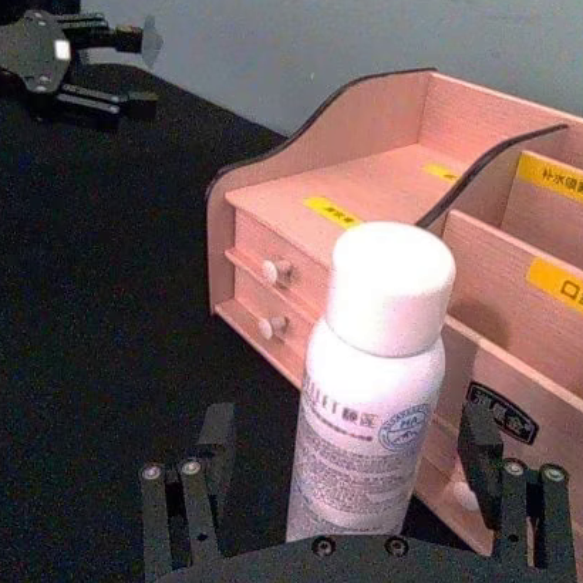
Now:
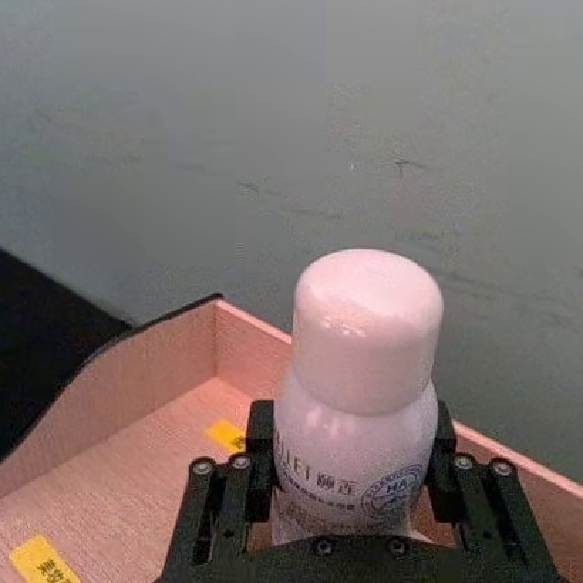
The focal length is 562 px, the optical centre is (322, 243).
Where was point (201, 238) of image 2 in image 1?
[389, 52]
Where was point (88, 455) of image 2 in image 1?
[335, 168]
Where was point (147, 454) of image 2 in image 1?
[379, 173]
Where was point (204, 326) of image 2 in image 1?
[419, 91]
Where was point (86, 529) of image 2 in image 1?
[350, 199]
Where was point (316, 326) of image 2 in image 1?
moved
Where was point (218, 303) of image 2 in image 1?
[433, 74]
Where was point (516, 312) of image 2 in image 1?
out of view
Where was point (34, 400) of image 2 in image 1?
hidden
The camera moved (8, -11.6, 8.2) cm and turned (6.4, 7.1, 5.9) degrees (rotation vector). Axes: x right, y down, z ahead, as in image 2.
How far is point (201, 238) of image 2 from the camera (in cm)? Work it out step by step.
In image 1: (389, 52)
Lens distortion: small
Without the rotation = (389, 52) rotated by (-6.4, -7.1, -5.9) degrees = (302, 118)
Shift in y = 118 - 238 = -120 px
Pixels from centre = 118 - 243 = -125 px
Depth = (focal length * move down - pixels from centre * move ahead) / shift = (562 * (-11.6) - (-125) * 8.2) / (-120) = (-6519.2 - (-1025)) / (-120) = -5494.2 / (-120) = 45.8 cm
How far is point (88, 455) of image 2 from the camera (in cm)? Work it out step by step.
In image 1: (335, 168)
Lens distortion: small
Without the rotation = (335, 168) rotated by (-6.4, -7.1, -5.9) degrees = (261, 234)
Shift in y = 234 - 455 = -221 px
Pixels from centre = 234 - 243 = -9 px
Depth = (focal length * move down - pixels from centre * move ahead) / shift = (562 * (-11.6) - (-9) * 8.2) / (-221) = (-6519.2 - (-73.8)) / (-221) = -6445.4 / (-221) = 29.2 cm
